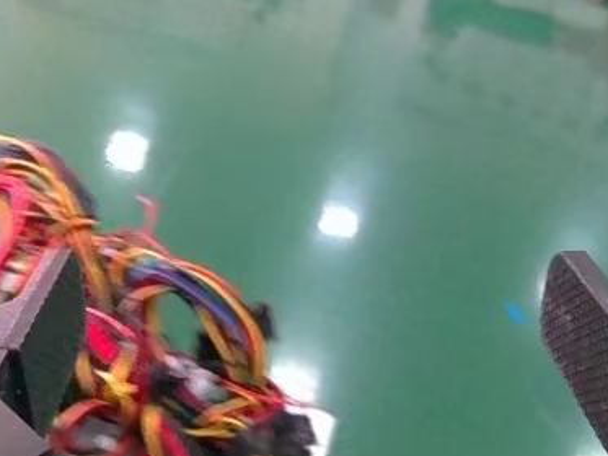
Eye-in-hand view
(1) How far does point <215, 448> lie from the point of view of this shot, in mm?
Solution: 336 millimeters
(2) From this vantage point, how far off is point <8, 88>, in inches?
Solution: 98.4 inches
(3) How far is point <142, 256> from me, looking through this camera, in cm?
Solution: 36.2 centimeters
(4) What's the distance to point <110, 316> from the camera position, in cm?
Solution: 31.5 centimeters
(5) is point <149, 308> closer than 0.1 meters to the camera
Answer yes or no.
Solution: no
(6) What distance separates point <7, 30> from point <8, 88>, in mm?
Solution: 507 millimeters
